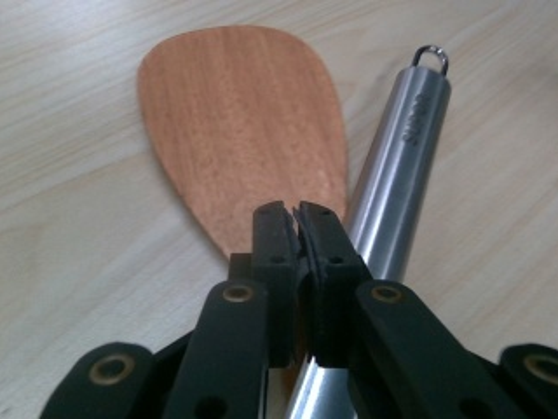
From where the camera sits, does the surface at <347, 28> lie nearer than the surface at <269, 75>?
Answer: no
What's the 3D distance the surface at <347, 27> to the surface at <269, 75> in mm? Reply in plain English.
Answer: About 59 mm, straight-line.
How far apart, point to point, are the surface at <455, 123> and the surface at <428, 266> in mm? Reply in plain English.
Answer: It's about 69 mm.
distance from camera to the surface at <541, 243> in mm? Reply in plain English.
Answer: The camera is 147 mm from the surface at <541, 243>.
Could you check which is nearer to the camera, the surface at <426, 318> or the surface at <428, 266>? Reply in plain English.
Answer: The surface at <426, 318>, it seems.
Looking at this photo, what's the depth of the surface at <455, 123> in mm? Reply in plain English.
Answer: I'd estimate 166 mm.
What's the distance to the surface at <347, 27> from the camera position in mm? Reply in plain English.
Answer: Somewhere near 182 mm.
The surface at <426, 318> and the surface at <541, 243>: distance in mm? Reply in plain English.
Answer: They're about 112 mm apart.
